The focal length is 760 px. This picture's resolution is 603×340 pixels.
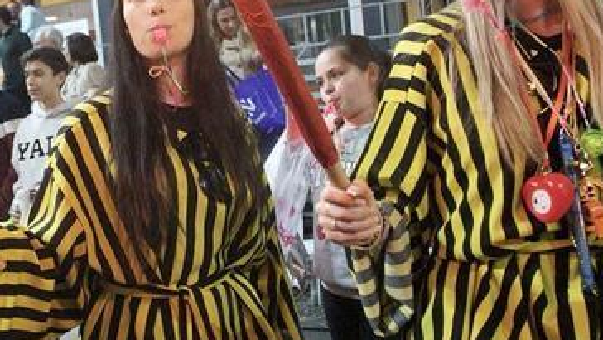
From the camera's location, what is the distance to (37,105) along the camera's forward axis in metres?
5.23

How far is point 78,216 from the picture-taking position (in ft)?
7.03

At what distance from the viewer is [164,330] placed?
2.18 m

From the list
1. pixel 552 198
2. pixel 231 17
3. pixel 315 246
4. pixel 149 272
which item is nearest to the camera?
pixel 552 198

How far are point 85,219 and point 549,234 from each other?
1.20m

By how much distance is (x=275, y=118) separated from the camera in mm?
5194

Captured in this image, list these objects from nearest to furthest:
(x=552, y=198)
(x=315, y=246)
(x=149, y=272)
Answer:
(x=552, y=198) < (x=149, y=272) < (x=315, y=246)

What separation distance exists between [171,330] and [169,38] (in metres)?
0.85

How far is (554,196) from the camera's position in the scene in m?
1.71

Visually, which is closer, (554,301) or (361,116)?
(554,301)

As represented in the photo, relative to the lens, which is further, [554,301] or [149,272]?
[149,272]

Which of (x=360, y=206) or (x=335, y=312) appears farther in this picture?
(x=335, y=312)

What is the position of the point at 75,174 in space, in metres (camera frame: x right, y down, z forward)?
(-0.67, 0.02, 2.17)

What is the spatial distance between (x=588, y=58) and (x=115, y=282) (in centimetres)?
136

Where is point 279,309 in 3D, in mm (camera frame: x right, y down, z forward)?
(-86, 464, 2611)

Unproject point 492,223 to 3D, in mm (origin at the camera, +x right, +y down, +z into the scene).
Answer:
(400, 111, 1763)

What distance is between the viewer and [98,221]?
2.16m

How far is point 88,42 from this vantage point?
6709mm

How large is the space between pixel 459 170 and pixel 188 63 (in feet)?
3.14

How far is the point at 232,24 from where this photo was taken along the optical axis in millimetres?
5825

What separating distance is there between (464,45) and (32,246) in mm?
1262

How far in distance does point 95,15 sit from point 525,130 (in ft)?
49.1

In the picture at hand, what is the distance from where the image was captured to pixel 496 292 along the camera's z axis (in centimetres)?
179
